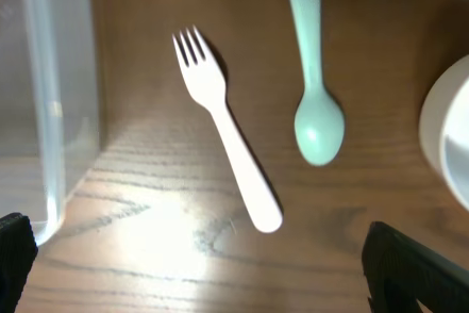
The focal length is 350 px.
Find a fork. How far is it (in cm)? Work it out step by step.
Pixel: (202, 73)
Opposite edges: (181, 32), (277, 228)
Size in pixels = √((277 − 181)² + (228 − 32)²) = 218 px
True size ≈ 15.8 cm
Depth = focal length × true size / size in pixels = 350 × 15.8 / 218 = 25.4 cm
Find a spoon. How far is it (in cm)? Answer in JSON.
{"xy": [318, 122], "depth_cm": 23.5}
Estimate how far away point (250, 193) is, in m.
0.252
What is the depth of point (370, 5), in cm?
22.6
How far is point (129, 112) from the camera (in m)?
0.252
